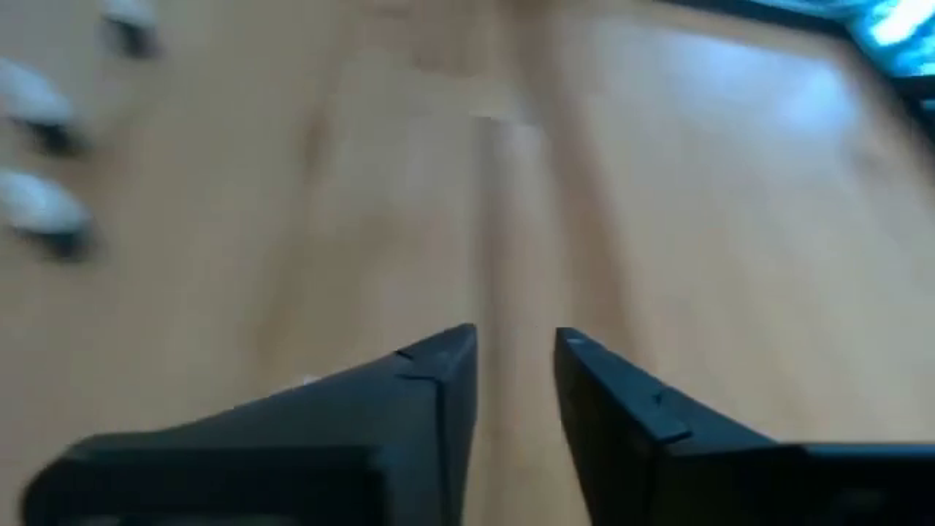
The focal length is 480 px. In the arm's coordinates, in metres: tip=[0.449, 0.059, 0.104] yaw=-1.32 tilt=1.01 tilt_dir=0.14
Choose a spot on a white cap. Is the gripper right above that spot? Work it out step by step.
White cap: at (44, 211)
Spot straight below the gripper: (456, 466)
Error right in the image ≈ -0.172 m
Error up in the image ≈ 0.077 m
Image right, in the arm's axes = (cos(yaw), sin(yaw)) = (cos(-1.32), sin(-1.32)) = (0.248, -0.969)
Image up, in the arm's axes = (-sin(yaw), cos(yaw)) = (0.969, 0.248)
Move = error right * image right + error up * image up = -0.172 * (0.248, -0.969) + 0.077 * (0.969, 0.248) = (0.032, 0.186) m
New position = tip + move = (0.449, 0.059) + (0.032, 0.186) = (0.481, 0.245) m
Distance to move = sqrt(0.032^2 + 0.186^2) = 0.189 m
Lined up (within 0.02 m)? 0.189 >= 0.02, so no
